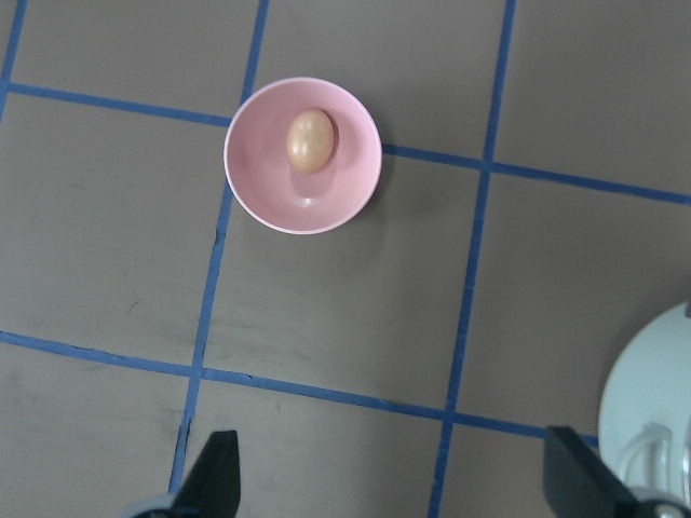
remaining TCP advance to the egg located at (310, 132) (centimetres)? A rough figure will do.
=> approximately 30 centimetres
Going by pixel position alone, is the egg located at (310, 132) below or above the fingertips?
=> above
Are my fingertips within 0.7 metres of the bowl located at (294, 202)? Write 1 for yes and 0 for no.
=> 1
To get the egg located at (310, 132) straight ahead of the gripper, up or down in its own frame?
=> up
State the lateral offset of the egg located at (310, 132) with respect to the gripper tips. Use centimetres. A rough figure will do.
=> left by 5 centimetres
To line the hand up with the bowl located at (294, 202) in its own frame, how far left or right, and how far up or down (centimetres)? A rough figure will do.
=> left by 6 centimetres / up by 8 centimetres
